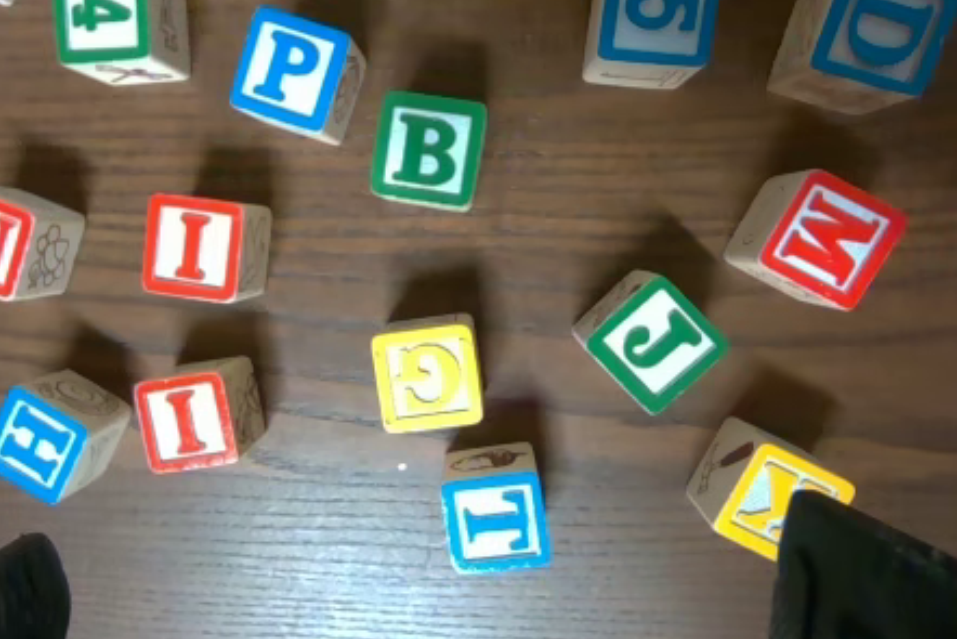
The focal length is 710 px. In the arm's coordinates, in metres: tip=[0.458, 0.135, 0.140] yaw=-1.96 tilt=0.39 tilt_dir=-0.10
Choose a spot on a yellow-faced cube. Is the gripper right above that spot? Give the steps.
Yellow-faced cube: at (423, 349)
Spot straight below the gripper: (445, 413)
Error right in the image ≈ -0.007 m
Error up in the image ≈ 0.019 m
Image right, in the arm's axes = (cos(yaw), sin(yaw)) = (cos(-1.96), sin(-1.96)) = (-0.379, -0.925)
Image up, in the arm's axes = (-sin(yaw), cos(yaw)) = (0.925, -0.379)
Move = error right * image right + error up * image up = -0.007 * (-0.379, -0.925) + 0.019 * (0.925, -0.379) = (0.020, -0.001) m
New position = tip + move = (0.458, 0.135) + (0.020, -0.001) = (0.478, 0.134) m
Length of the move = sqrt(0.020^2 + (-0.001)^2) = 0.02002 m
Lined up (within 0.02 m)? 0.02002 >= 0.02, so no
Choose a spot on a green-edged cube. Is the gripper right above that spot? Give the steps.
Green-edged cube: at (429, 150)
Spot straight below the gripper: (445, 413)
Error right in the image ≈ -0.005 m
Error up in the image ≈ 0.077 m
Image right, in the arm's axes = (cos(yaw), sin(yaw)) = (cos(-1.96), sin(-1.96)) = (-0.379, -0.925)
Image up, in the arm's axes = (-sin(yaw), cos(yaw)) = (0.925, -0.379)
Move = error right * image right + error up * image up = -0.005 * (-0.379, -0.925) + 0.077 * (0.925, -0.379) = (0.073, -0.025) m
New position = tip + move = (0.458, 0.135) + (0.073, -0.025) = (0.531, 0.110) m
Length of the move = sqrt(0.073^2 + (-0.025)^2) = 0.077 m
Lined up (within 0.02 m)? 0.077 >= 0.02, so no
